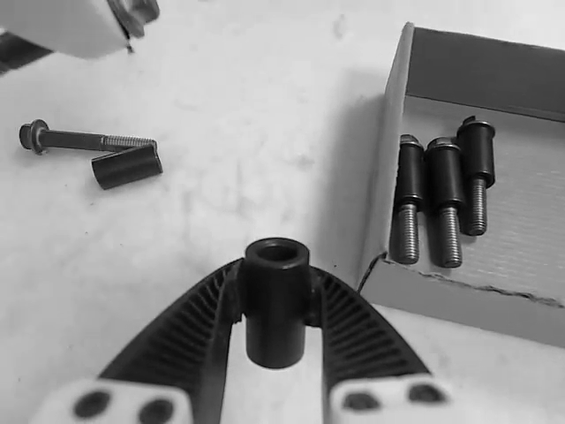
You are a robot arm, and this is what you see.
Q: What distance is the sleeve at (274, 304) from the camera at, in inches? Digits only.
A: 4.6
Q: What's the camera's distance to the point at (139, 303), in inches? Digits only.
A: 7.5
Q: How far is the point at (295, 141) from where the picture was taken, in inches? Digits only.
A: 9.7
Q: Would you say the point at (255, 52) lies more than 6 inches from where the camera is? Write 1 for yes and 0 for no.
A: 1
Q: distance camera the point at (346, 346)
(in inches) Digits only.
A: 3.7
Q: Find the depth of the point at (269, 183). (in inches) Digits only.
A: 9.0
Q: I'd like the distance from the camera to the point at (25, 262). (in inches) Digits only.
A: 7.9
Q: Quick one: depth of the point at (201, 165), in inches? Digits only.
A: 9.3
